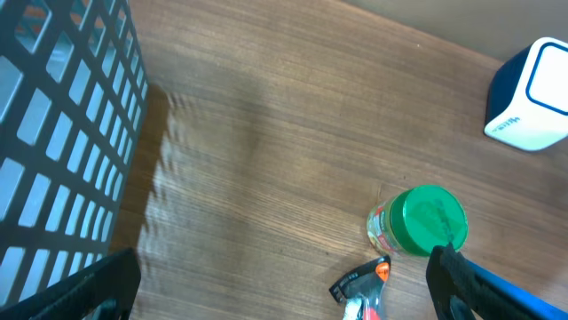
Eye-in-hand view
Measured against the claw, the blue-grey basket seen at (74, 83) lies left.
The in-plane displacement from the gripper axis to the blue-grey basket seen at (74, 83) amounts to 12 cm to the left and 4 cm up.
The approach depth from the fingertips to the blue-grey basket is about 10 cm.
